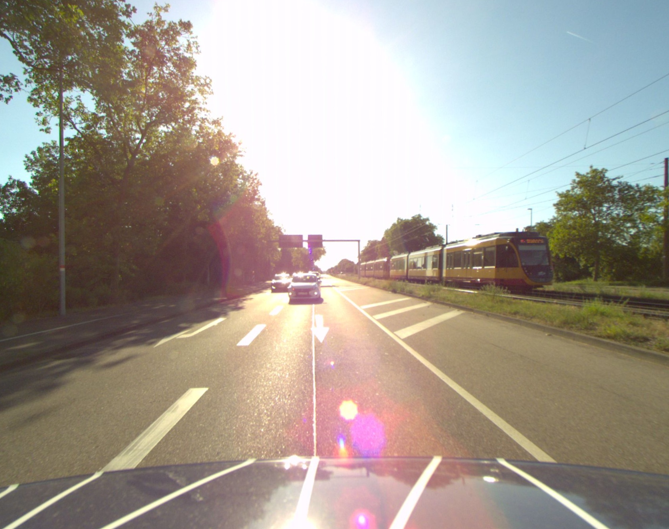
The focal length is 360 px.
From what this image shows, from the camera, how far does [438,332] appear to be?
947 cm

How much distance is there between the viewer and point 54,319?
460 inches

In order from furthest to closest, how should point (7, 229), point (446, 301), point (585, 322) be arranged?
point (7, 229)
point (446, 301)
point (585, 322)

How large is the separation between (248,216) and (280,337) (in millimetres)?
25392

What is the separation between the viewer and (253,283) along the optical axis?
139 feet

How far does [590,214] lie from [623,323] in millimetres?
44440

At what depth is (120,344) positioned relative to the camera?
8.67m

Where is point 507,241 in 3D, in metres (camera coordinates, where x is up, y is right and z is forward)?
(1.32, 10.05, 21.77)

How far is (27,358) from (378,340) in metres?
7.29

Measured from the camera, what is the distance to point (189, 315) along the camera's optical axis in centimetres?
1448

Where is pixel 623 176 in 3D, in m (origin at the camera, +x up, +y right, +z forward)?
(9.49, 31.25, 41.54)

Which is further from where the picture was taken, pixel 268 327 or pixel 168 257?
pixel 168 257

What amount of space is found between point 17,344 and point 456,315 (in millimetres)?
12506

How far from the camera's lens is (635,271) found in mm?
39926

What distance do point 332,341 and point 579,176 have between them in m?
49.6

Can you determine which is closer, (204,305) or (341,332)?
(341,332)

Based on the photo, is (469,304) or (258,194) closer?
(469,304)

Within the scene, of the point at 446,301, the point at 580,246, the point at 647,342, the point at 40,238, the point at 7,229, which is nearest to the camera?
the point at 647,342

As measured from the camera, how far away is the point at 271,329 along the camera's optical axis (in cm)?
1049

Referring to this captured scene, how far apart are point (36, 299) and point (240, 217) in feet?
67.9

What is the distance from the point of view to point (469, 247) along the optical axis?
27.0m

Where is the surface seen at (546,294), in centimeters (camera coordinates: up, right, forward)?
(-182, 1257, 2227)

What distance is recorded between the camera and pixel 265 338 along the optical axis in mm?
9145
